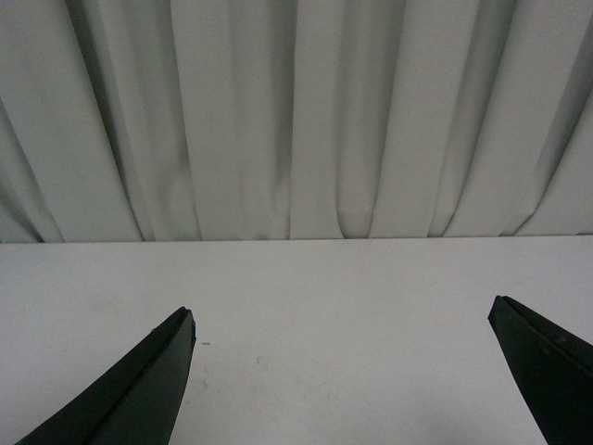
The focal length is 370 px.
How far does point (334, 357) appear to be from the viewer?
1.363 ft

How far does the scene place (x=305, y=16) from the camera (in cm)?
41.4

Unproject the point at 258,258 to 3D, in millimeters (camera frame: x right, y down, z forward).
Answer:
(-61, 49, 581)

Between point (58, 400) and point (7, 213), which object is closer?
point (58, 400)

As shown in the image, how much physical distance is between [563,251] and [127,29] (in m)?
0.704

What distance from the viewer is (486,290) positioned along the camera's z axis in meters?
0.513

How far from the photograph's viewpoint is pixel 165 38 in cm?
44.6

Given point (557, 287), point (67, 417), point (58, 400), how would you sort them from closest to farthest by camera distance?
point (67, 417) < point (58, 400) < point (557, 287)

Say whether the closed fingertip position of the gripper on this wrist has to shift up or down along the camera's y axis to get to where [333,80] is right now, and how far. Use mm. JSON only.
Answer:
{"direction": "up", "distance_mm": 204}

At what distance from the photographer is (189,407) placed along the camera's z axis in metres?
0.363

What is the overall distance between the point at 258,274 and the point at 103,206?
0.885 ft

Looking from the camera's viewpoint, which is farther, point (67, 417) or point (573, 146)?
point (573, 146)

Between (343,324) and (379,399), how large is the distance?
0.108 metres

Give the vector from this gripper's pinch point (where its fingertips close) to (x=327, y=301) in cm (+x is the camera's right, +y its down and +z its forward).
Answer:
(3.3, 7.8, 39.7)

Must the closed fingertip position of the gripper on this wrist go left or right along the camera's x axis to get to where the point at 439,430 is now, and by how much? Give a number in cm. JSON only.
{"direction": "right", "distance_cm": 12.6}

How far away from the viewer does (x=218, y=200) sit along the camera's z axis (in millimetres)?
566

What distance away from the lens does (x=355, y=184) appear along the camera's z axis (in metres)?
0.561

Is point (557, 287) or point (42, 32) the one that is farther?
point (557, 287)

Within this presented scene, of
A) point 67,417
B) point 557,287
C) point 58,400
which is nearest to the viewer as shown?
point 67,417

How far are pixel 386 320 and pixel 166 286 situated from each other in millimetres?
306

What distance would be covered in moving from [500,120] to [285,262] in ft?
1.179

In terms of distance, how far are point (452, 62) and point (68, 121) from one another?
498mm

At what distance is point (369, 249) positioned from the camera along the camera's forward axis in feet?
1.969

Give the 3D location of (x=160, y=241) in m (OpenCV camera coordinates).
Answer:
(-0.230, 0.025, 0.622)

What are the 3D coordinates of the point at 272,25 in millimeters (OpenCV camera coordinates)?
(-29, -240, 436)

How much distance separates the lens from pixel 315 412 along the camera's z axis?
1.176ft

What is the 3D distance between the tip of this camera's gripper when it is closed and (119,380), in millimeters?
52
